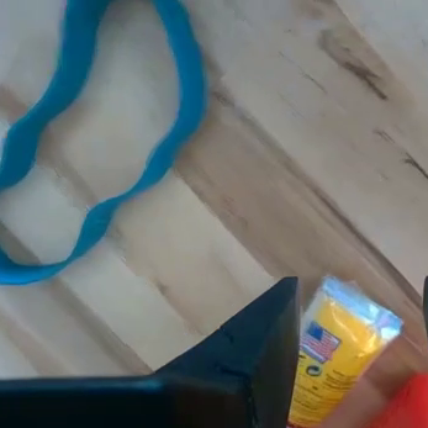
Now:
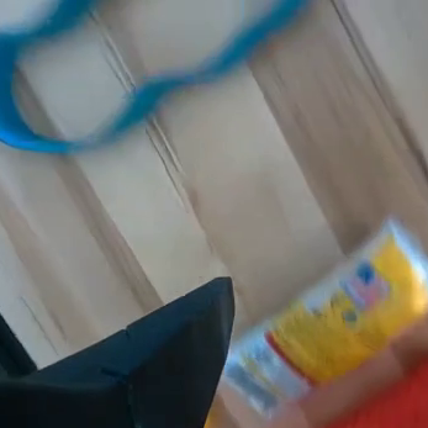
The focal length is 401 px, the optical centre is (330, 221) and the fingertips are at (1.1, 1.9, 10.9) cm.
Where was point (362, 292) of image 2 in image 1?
[318, 348]
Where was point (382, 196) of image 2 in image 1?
[321, 257]
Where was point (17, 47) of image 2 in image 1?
out of view
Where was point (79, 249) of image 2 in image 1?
[84, 352]
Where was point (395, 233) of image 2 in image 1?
[335, 290]
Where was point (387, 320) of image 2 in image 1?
[348, 363]
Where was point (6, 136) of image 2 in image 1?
out of view
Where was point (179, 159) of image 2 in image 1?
[143, 260]
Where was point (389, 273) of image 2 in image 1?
[335, 327]
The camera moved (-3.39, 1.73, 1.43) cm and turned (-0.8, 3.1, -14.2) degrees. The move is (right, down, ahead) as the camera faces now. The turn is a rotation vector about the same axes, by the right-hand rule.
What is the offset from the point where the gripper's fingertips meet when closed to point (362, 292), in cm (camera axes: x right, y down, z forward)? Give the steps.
Match in image 1: (318, 348)
Lens distortion: small
Corrected for the turn = (318, 348) rotated by (0.8, -3.1, 14.2) degrees = (266, 333)
Parallax in x = 266 - 362 = -96 px
Pixels from centre = 266 - 330 = -64 px
Depth = (focal length * move right - pixels from centre * move ahead) / parallax = (401 * (-3.39) - (-64) * 1.43) / (-96) = (-1359.39 - (-91.52)) / (-96) = -1267.87 / (-96) = 13.2 cm
Right of the camera = (x - centre x) * depth / focal length = (362 - 330) * 13.2 / 401 = 1.1 cm
Down from the camera = (y - centre y) * depth / focal length = (292 - 221) * 13.2 / 401 = 2.3 cm
Offset = (right, down, depth) - fingertips = (1.1, 2.3, 13.2) - (1.1, 1.9, 10.9) = (0.0, 0.4, 2.3) cm
Would the fingertips close on that exact spot? no
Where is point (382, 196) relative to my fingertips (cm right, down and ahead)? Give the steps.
Match in image 1: (321, 257)
Lens distortion: small
Corrected for the turn = (321, 257) rotated by (0.8, -3.1, 14.2) degrees = (292, 246)
Parallax in x = 292 - 382 = -90 px
Pixels from centre = 292 - 330 = -38 px
Depth = (focal length * move right - pixels from centre * move ahead) / parallax = (401 * (-3.39) - (-38) * 1.43) / (-90) = (-1359.39 - (-54.34)) / (-90) = -1305.05 / (-90) = 14.5 cm
Right of the camera = (x - centre x) * depth / focal length = (382 - 330) * 14.5 / 401 = 1.9 cm
Down from the camera = (y - centre y) * depth / focal length = (196 - 221) * 14.5 / 401 = -0.9 cm
Offset = (right, down, depth) - fingertips = (1.9, -0.9, 14.5) - (1.1, 1.9, 10.9) = (0.8, -2.8, 3.6) cm
Would the fingertips close on that exact spot? no
